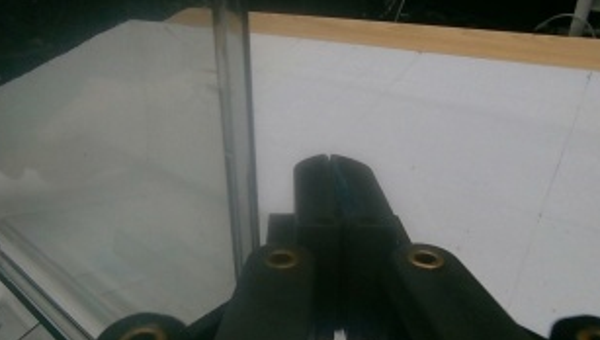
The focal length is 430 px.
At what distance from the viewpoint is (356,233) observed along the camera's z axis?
3.09 inches

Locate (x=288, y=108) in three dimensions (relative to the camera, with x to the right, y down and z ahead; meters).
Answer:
(-0.009, -0.046, 0.318)

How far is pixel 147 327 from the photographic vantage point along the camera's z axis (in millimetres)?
60

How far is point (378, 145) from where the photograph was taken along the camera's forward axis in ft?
0.869

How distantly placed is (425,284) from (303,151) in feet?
0.688

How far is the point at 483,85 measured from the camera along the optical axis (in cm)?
30.1

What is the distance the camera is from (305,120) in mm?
301

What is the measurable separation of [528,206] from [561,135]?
0.066m

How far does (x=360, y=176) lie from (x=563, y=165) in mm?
180

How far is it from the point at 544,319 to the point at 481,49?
0.866 feet

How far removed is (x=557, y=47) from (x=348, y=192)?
0.346 m

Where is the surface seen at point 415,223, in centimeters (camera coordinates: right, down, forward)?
(5.7, 2.7, 21.1)

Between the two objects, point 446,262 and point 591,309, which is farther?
point 591,309

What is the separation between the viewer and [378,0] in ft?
5.628

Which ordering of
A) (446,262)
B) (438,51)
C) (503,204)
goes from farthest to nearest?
(438,51)
(503,204)
(446,262)

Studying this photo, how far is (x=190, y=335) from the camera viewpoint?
6.1 centimetres

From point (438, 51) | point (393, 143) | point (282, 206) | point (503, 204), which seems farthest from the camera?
point (438, 51)

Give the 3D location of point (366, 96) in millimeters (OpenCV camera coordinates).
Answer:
(48, -54, 313)

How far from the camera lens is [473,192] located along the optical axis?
222 millimetres

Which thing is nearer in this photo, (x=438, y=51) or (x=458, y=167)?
(x=458, y=167)

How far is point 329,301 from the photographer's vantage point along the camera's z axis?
0.080m

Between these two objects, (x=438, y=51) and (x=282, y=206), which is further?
(x=438, y=51)

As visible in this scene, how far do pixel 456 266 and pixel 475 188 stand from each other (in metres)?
0.167
